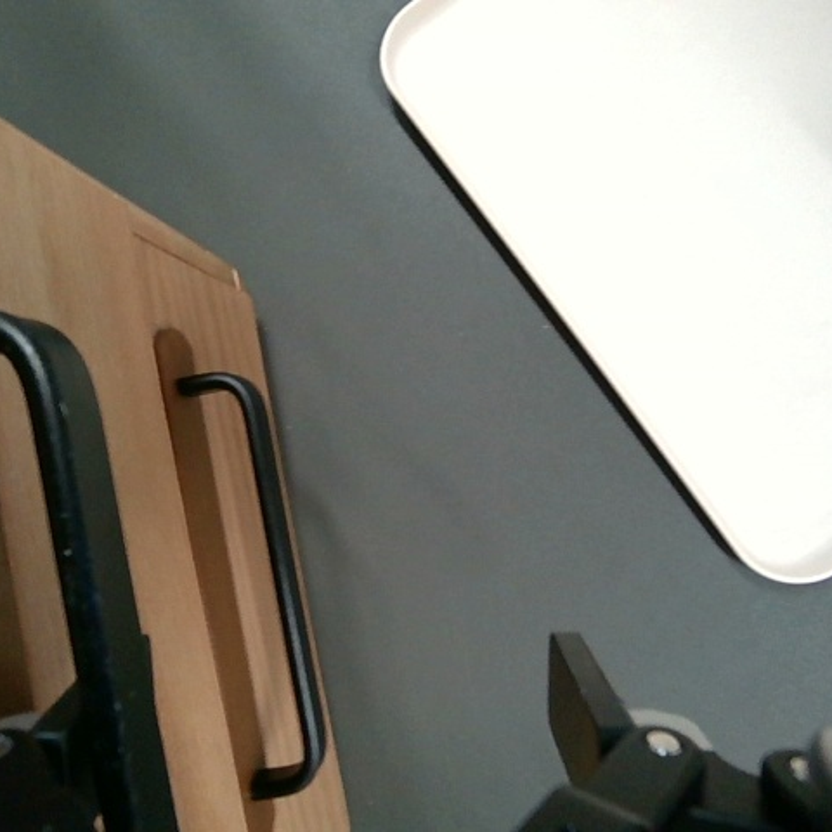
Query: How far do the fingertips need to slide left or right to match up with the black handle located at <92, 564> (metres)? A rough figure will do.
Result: 0.04 metres to the left
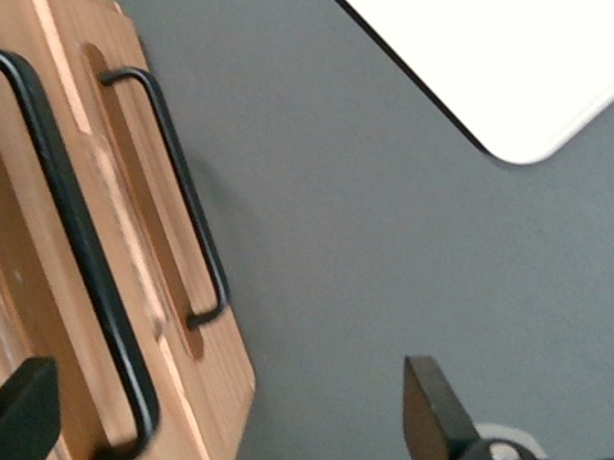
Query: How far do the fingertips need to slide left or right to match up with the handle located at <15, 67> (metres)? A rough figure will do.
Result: 0.09 metres to the left
